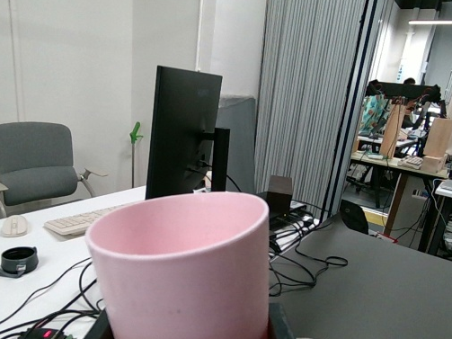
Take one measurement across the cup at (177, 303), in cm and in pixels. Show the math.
Physical size ≈ 5.4 cm
Edge pixels: (105, 303), (268, 303)
Size in pixels = 268 - 105 = 163 px
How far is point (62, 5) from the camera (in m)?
2.007
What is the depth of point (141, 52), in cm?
241.7
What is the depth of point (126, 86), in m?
2.510
